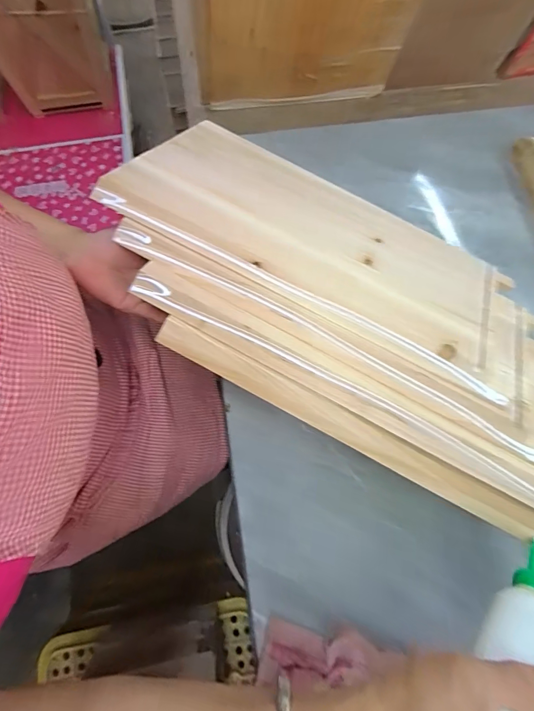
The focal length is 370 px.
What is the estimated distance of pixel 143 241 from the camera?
1.192 feet

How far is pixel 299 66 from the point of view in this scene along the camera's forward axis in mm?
497

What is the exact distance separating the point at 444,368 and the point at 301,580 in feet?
0.846

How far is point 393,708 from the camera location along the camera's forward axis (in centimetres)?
29.1

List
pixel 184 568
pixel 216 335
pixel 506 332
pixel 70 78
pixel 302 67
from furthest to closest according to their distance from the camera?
pixel 184 568 > pixel 70 78 > pixel 302 67 > pixel 506 332 > pixel 216 335

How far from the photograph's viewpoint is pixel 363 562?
444mm

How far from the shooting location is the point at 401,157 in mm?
542

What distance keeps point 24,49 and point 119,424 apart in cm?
78.6

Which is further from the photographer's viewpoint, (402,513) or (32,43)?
(32,43)

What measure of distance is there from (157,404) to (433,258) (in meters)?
0.397

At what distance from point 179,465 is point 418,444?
0.301 metres

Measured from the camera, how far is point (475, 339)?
0.388 m

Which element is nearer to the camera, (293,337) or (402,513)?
(293,337)

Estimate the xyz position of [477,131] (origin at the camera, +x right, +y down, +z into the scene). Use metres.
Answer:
(0.311, -0.344, 0.551)

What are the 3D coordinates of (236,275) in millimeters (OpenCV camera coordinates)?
(-34, -86, 368)

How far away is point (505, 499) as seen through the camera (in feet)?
1.252

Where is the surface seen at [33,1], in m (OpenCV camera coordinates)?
(-0.427, -0.649, 0.522)

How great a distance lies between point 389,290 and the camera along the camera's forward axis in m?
0.393

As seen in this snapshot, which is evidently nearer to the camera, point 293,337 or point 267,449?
point 293,337

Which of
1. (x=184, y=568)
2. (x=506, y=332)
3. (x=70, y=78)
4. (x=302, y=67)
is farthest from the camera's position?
(x=184, y=568)

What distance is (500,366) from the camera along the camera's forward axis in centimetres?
39.1

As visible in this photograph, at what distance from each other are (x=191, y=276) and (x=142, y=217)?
0.084 metres

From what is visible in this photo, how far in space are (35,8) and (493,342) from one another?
35.86 inches
